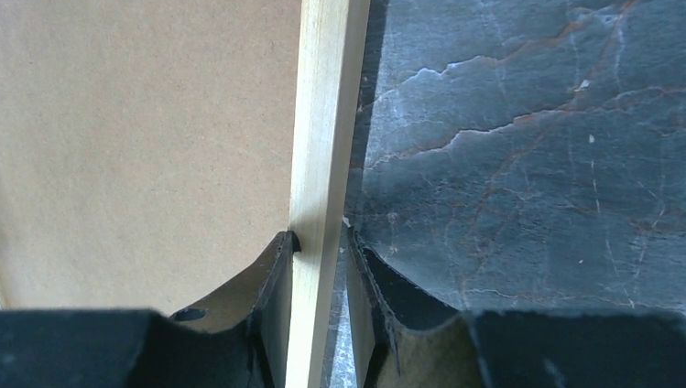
distance from camera to the point at (419, 26)? I need it in centimetres.
Answer:
11.6
is the point at (462, 130) nearer to camera compared to the point at (77, 95)
(Y/N)
Answer:
Y
Is the point at (2, 165) farther from the camera than the point at (572, 51)? (Y/N)
Answer:
Y
